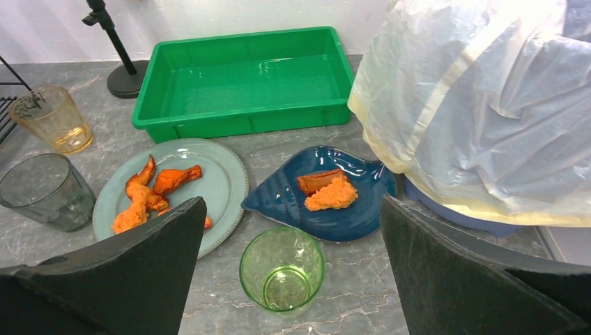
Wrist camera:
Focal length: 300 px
In the photo, does the blue leaf-shaped plate at [279, 202] appear to the left of the hand?
yes
depth of the blue leaf-shaped plate at [279, 202]
42.5 centimetres
